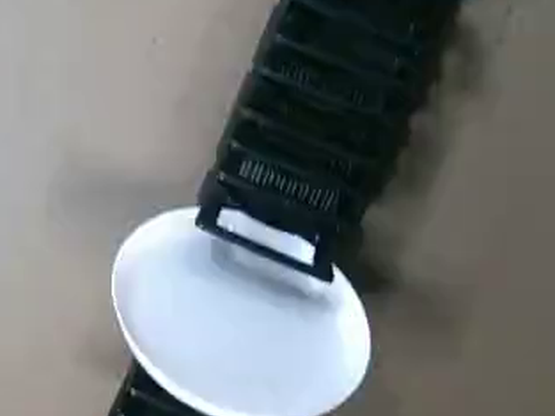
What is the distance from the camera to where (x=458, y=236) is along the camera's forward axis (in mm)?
557

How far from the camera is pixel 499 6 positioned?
524 mm

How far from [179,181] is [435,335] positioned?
241 mm

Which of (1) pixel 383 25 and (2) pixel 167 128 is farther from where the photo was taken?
(2) pixel 167 128

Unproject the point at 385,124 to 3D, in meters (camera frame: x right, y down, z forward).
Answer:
(0.078, -0.062, 0.520)

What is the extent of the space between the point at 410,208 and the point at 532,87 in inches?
4.95

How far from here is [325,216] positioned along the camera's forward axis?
508mm

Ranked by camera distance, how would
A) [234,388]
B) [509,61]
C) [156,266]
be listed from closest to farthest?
[234,388] → [156,266] → [509,61]

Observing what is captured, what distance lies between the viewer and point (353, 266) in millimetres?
561

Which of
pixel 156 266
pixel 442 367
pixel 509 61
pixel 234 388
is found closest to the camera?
pixel 234 388

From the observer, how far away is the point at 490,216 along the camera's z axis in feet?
1.82

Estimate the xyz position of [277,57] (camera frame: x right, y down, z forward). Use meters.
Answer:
(-0.001, -0.108, 0.497)

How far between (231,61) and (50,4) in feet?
0.49

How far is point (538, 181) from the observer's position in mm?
548

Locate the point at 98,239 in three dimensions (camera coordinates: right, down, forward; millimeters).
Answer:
(-149, 27, 559)

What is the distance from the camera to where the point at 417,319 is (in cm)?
57.0

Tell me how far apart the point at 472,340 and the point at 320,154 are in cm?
20.3

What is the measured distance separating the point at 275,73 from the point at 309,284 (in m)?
0.16

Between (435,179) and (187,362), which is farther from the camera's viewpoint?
(435,179)

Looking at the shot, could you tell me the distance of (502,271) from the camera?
562mm

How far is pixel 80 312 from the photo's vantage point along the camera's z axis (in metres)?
0.57

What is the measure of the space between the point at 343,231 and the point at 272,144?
3.25 inches

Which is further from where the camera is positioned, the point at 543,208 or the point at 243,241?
the point at 543,208
